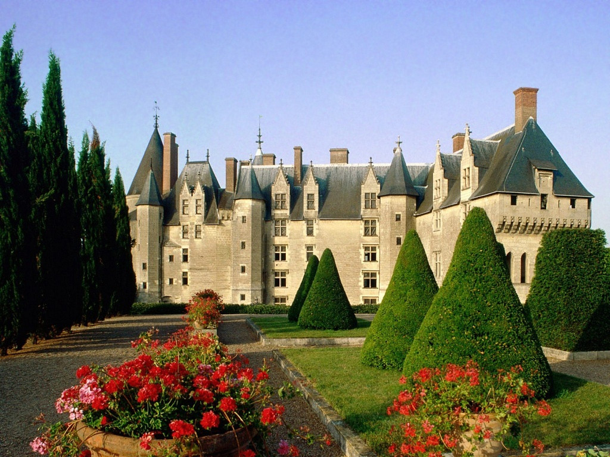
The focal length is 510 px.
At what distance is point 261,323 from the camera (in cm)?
1873

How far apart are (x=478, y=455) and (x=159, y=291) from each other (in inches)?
1145

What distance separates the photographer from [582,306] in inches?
463

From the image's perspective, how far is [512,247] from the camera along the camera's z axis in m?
21.4

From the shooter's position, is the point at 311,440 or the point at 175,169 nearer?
the point at 311,440

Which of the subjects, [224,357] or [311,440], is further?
[224,357]

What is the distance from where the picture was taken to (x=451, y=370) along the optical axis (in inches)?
175

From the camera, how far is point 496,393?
4488 mm

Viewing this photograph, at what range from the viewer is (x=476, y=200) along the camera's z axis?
22641 mm

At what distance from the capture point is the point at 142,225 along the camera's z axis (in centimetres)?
3138

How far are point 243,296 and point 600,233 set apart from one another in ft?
68.5

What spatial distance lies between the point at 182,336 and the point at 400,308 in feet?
13.2

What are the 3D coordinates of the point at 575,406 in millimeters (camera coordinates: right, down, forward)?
(3496, 2309, 6633)

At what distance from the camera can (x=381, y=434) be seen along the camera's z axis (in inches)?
214

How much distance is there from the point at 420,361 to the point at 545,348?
21.8 ft

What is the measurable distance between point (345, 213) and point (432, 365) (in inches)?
944

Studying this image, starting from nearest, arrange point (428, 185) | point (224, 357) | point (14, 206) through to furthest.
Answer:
point (224, 357) → point (14, 206) → point (428, 185)

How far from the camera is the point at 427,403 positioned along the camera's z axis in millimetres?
4312

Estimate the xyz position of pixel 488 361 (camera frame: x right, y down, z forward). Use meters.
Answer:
(2.39, 1.74, 6.70)

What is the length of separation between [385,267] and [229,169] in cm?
1173

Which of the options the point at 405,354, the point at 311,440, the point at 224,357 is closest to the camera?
the point at 311,440

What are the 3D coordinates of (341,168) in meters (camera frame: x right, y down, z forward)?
(2.27, -3.82, 32.34)

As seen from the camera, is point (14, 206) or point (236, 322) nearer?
point (14, 206)
